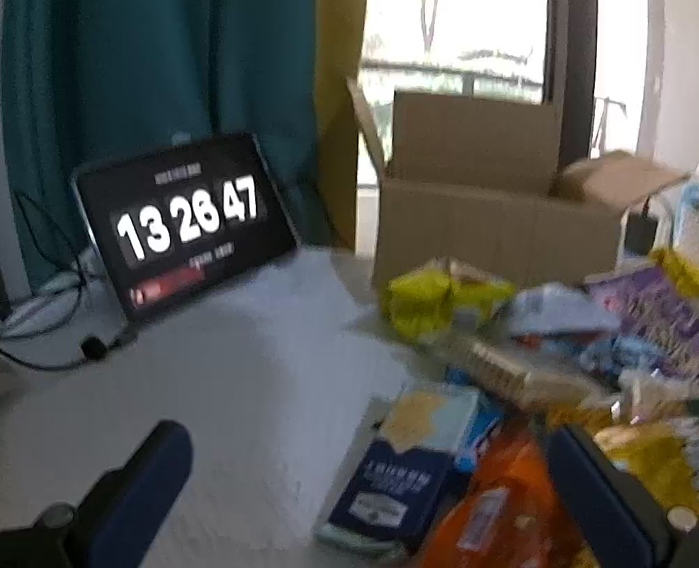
does the surface at (111,283) sit closer to the lens than the surface at (470,138) does
Yep

Find the depth of the surface at (3,366).
264 mm

Find the depth of the surface at (567,73).
561 mm

